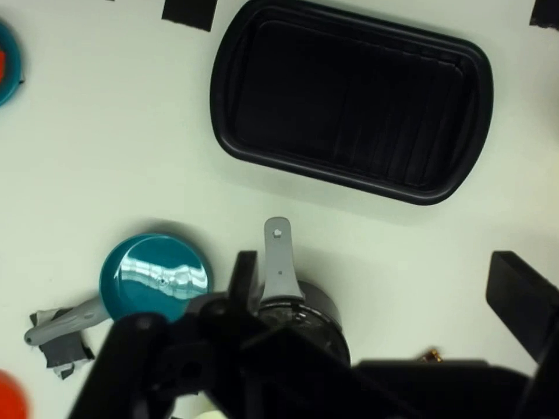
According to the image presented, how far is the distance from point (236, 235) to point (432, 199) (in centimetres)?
19.6

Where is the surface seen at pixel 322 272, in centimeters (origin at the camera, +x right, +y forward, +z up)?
(4.5, 44.0, -6.5)

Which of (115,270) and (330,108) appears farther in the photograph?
(115,270)

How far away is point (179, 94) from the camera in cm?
42.9

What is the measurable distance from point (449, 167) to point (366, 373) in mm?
350

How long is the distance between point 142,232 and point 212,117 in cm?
14.4

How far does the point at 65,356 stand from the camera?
1.541ft

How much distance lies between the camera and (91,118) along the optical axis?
43.9 centimetres

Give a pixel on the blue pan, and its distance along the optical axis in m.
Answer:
(155, 277), 0.453 m

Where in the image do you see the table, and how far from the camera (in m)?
(88,191), 0.449 m

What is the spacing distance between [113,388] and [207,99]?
14.63 inches

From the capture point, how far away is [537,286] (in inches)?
5.01

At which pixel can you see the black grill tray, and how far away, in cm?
[350, 105], 41.2 cm

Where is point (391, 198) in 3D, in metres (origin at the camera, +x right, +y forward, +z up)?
(0.111, 0.425, 0.011)

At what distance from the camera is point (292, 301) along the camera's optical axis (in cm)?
36.3

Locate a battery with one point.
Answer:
[430,355]

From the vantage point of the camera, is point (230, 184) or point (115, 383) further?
point (230, 184)

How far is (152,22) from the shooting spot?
422mm

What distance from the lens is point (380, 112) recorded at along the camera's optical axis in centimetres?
41.1

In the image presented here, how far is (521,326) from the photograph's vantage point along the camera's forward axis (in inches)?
5.31

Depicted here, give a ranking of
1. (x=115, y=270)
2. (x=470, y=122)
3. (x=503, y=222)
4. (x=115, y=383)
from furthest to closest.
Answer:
(x=115, y=270) → (x=503, y=222) → (x=470, y=122) → (x=115, y=383)
